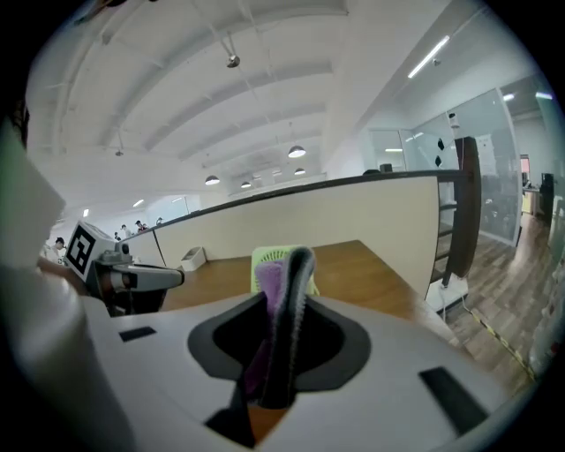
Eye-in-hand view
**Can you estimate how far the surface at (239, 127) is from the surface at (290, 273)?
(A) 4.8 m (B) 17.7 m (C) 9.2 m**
A

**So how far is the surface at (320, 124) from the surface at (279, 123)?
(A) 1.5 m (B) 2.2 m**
A

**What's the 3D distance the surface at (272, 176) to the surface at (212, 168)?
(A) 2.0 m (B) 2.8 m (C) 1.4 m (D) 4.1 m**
B

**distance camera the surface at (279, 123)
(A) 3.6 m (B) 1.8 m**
A

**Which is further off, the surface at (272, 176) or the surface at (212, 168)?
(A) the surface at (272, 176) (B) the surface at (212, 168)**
A

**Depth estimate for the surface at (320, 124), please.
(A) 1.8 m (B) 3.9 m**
B

